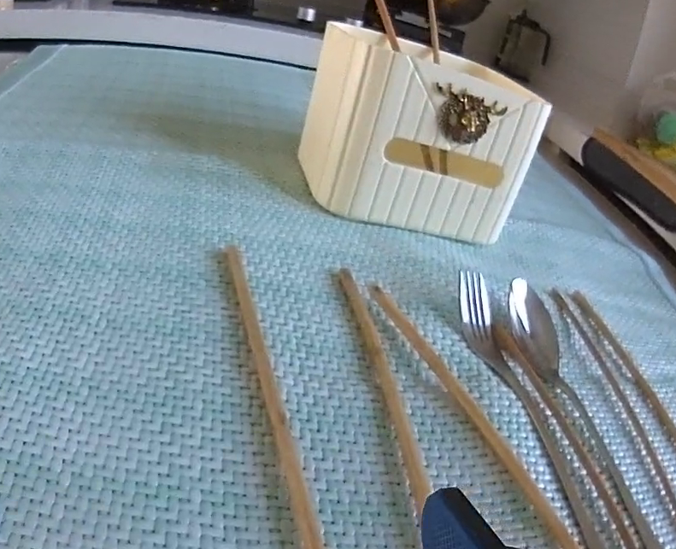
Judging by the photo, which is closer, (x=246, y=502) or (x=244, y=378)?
(x=246, y=502)

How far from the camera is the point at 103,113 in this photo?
0.449 meters

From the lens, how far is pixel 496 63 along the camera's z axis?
4.451ft

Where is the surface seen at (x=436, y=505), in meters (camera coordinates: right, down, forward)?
(0.024, 0.049, 0.107)

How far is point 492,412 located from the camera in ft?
0.808

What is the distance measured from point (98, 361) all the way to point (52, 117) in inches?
12.72

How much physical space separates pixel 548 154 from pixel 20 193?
0.804m

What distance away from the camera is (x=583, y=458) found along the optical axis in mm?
241

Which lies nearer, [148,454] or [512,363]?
[148,454]

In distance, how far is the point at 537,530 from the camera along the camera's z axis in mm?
195

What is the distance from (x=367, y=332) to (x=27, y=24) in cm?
73.0

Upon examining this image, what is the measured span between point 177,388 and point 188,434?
0.024 meters

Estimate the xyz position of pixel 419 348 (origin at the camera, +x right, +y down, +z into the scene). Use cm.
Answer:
(4.2, 3.7, 26.8)

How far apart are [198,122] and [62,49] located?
352 millimetres

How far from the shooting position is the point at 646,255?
565 millimetres

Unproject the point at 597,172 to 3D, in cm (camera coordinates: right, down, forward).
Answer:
(42.3, -17.0, 76.5)

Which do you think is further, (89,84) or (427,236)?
(89,84)

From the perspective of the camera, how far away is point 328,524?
172 mm

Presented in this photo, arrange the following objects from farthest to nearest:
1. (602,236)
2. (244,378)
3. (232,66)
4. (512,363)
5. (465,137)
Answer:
1. (232,66)
2. (602,236)
3. (465,137)
4. (512,363)
5. (244,378)

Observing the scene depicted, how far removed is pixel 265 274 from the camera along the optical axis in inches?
11.52

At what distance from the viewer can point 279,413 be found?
0.675 feet

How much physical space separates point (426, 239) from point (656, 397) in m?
0.205

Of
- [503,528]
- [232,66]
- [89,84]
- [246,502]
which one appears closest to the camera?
[246,502]
